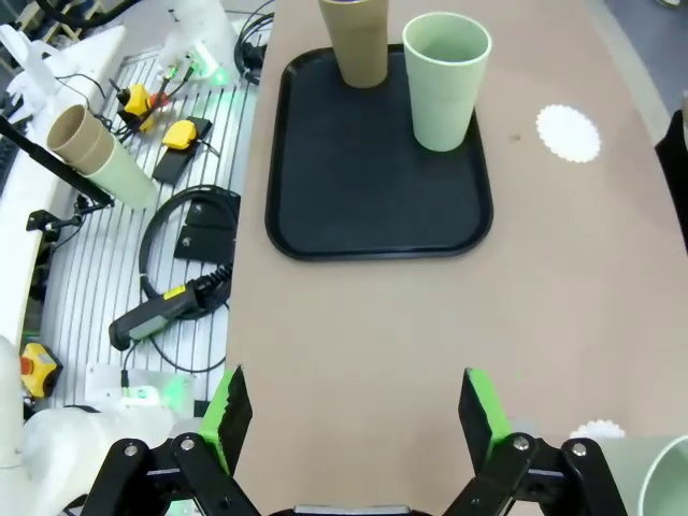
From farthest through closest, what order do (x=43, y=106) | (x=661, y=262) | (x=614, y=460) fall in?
(x=43, y=106)
(x=661, y=262)
(x=614, y=460)

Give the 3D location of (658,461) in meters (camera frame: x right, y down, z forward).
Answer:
(0.227, 0.138, 0.192)

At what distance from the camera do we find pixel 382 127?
1.572 feet

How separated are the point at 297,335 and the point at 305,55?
416 mm

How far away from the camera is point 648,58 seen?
1.442 meters

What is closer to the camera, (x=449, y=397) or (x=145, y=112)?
(x=449, y=397)

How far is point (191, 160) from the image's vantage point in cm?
69.3

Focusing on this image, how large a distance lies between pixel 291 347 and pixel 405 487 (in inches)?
7.62

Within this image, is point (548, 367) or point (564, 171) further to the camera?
point (564, 171)

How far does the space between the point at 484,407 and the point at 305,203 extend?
386 millimetres

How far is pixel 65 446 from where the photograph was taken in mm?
302

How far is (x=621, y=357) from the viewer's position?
35.9 centimetres

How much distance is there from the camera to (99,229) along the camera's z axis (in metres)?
0.678

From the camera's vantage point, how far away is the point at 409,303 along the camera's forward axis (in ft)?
1.351

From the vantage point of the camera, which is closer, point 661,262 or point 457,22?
point 457,22

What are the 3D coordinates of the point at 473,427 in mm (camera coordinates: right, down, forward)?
(41, 50, 115)

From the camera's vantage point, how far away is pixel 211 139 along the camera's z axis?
0.705 metres

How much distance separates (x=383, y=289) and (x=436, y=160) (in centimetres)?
17.5

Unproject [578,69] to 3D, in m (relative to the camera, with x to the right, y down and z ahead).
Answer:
(0.366, -0.322, 0.477)

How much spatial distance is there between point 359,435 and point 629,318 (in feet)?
1.109

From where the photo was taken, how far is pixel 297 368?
40.7 centimetres

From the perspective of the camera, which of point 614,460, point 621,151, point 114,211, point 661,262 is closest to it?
point 614,460

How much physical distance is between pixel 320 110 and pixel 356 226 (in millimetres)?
186
